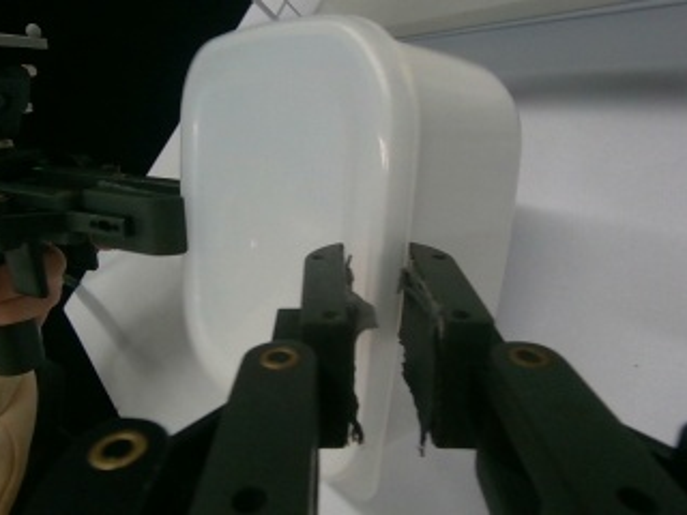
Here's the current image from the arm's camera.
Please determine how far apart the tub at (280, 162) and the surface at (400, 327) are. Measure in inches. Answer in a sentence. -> The real-world distance between the tub at (280, 162) and the surface at (400, 327) is approximately 2.8 inches.
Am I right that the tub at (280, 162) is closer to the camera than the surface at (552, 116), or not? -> Yes.
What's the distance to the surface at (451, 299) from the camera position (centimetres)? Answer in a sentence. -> The camera is separated from the surface at (451, 299) by 8.1 centimetres.
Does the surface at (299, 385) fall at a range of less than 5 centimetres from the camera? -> No.
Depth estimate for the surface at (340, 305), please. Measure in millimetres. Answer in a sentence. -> The surface at (340, 305) has a depth from the camera of 80 millimetres.
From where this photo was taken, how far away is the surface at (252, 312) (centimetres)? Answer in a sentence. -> The surface at (252, 312) appears at a camera distance of 16.9 centimetres.
